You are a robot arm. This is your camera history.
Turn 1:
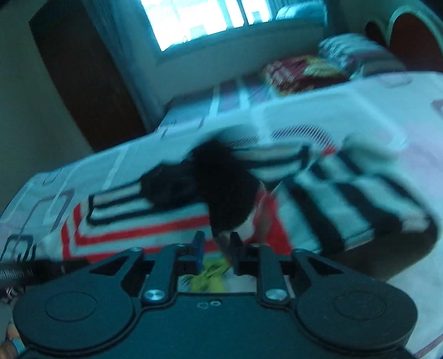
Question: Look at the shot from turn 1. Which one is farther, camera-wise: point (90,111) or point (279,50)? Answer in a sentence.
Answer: Of the pair point (90,111) and point (279,50), the one farther out is point (90,111).

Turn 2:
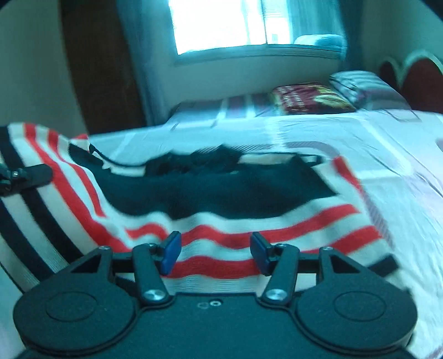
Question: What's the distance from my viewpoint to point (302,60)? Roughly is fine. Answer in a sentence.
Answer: The z-distance from the camera to point (302,60) is 1.5 m.

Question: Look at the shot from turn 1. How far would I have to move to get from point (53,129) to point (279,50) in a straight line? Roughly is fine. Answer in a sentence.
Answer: Taking depth into account, point (53,129) and point (279,50) are 2.4 m apart.

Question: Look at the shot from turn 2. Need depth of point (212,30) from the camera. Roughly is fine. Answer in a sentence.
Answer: Point (212,30) is at a depth of 1.5 m.

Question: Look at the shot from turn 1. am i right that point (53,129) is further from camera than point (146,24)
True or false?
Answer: True.

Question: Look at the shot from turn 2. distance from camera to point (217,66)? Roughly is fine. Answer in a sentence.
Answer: The camera sees point (217,66) at a depth of 1.6 m.

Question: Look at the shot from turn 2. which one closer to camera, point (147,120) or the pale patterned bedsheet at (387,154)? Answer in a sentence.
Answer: Weighing point (147,120) against the pale patterned bedsheet at (387,154) for camera distance, the nearer is the pale patterned bedsheet at (387,154).

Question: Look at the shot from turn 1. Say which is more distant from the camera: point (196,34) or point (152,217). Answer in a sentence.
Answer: As for point (196,34) and point (152,217), the farther away is point (196,34).

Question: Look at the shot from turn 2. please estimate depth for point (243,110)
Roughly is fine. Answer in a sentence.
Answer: The camera is separated from point (243,110) by 1.4 m.

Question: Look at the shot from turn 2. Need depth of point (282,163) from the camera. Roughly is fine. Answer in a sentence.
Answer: The picture puts point (282,163) at a depth of 0.3 m.

